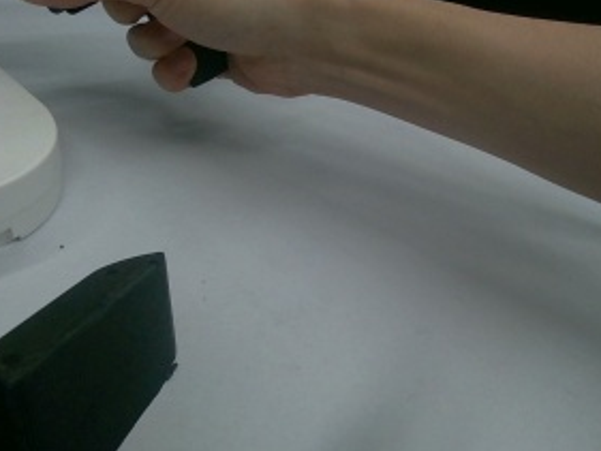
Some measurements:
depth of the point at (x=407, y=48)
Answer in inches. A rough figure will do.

8

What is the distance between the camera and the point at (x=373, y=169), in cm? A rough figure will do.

31

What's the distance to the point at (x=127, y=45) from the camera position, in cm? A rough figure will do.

35

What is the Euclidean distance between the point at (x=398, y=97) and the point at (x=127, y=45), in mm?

226

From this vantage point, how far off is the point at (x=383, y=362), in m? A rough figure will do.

0.19

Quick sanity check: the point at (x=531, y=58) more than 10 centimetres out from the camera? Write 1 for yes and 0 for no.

1

